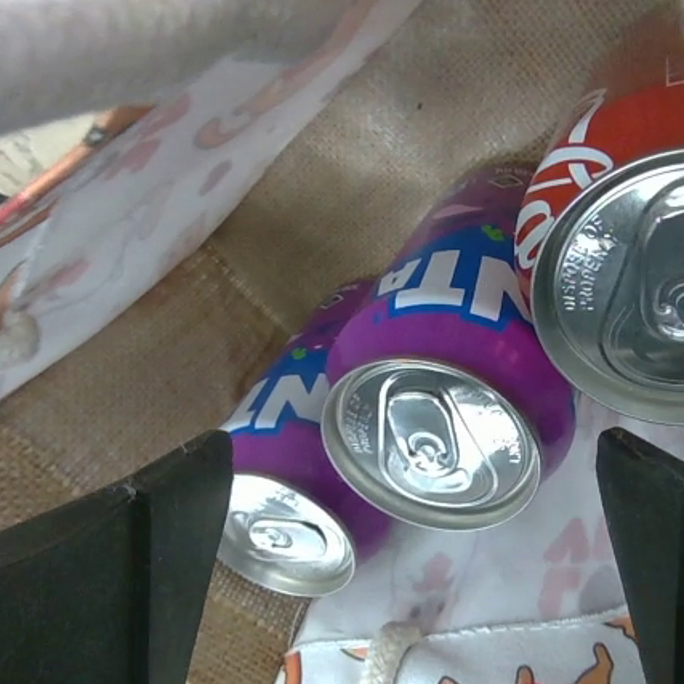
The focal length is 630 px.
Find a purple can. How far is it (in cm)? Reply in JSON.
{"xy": [300, 529], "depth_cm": 18.4}
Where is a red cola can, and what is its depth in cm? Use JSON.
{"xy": [673, 313], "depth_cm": 10.7}
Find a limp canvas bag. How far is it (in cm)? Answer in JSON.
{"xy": [474, 80], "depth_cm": 20.5}
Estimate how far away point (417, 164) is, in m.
0.23
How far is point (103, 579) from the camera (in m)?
0.09
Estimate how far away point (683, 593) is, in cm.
10.2
